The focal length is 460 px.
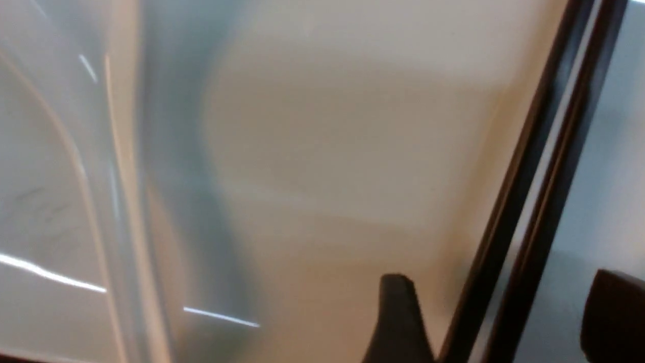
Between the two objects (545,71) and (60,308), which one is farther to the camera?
(60,308)

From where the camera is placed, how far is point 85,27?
0.405 feet

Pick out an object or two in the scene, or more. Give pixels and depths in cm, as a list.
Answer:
- chopsticks (571, 124): 12.4 cm

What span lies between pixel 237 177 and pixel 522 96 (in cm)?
8.3

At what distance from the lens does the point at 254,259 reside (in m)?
0.142

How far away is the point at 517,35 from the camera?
0.399ft

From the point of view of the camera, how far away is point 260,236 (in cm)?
14.0

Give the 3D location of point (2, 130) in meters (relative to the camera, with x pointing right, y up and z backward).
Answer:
(-0.087, 0.014, -0.128)

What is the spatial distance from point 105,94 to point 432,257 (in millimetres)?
104

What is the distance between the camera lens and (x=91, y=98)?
0.128 metres

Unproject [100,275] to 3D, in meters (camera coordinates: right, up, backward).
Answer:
(-0.067, -0.028, -0.141)

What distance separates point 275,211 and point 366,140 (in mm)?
34

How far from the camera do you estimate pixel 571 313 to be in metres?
0.141

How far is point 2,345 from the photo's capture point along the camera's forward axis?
14.8 cm

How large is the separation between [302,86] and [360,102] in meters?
0.016

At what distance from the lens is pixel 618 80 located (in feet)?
0.404
